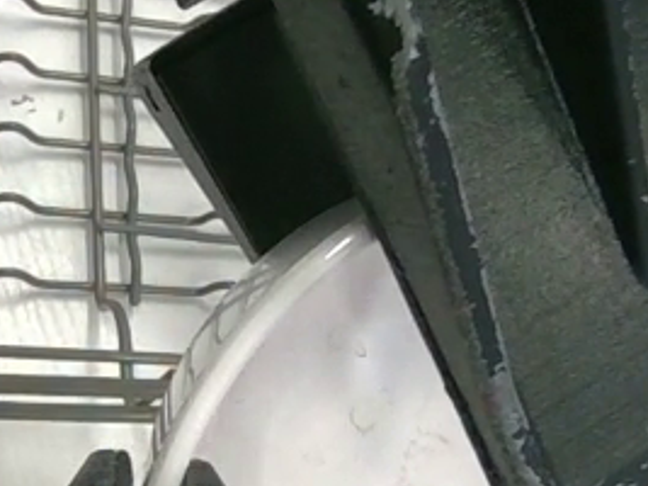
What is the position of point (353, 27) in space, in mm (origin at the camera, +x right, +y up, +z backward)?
(2, 19, -98)

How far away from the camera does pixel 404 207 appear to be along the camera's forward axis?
0.11 metres

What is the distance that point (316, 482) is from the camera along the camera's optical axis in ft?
0.56

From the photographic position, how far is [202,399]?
0.12m

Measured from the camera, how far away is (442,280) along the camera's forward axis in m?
0.11

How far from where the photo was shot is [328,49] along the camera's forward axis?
10.5 cm

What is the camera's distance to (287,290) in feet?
0.44

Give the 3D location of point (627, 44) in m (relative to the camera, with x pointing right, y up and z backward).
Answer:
(0.029, 0.019, -0.113)

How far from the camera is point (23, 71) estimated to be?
41.0cm

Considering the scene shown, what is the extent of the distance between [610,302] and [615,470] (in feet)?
0.07

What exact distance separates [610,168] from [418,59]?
0.091 ft

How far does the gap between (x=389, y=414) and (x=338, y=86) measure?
0.275 ft

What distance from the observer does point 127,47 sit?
426mm

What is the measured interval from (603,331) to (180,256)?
0.30 m

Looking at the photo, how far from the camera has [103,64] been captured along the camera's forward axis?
1.399 ft

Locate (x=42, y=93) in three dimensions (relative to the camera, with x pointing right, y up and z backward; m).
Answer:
(-0.111, 0.058, -0.410)

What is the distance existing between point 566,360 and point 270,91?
0.260 ft

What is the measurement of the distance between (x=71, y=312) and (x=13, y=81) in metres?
0.10
